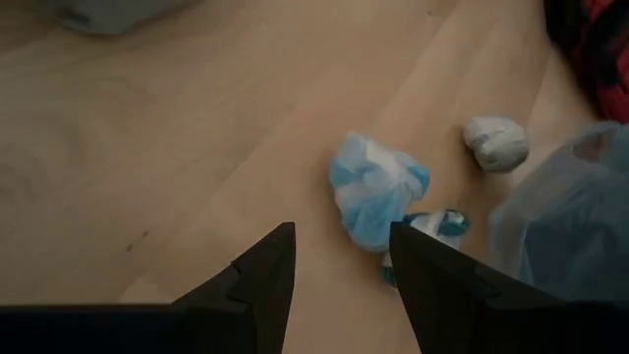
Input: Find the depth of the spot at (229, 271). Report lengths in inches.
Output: It's 2.7 in away.
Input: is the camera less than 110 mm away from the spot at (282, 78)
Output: No.
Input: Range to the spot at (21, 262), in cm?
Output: 10.8 cm or so.
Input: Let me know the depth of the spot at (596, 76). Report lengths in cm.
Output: It's roughly 37.9 cm from the lens.
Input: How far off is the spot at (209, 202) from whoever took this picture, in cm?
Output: About 14.4 cm.
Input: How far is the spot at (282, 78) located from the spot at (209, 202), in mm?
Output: I'd say 78 mm.
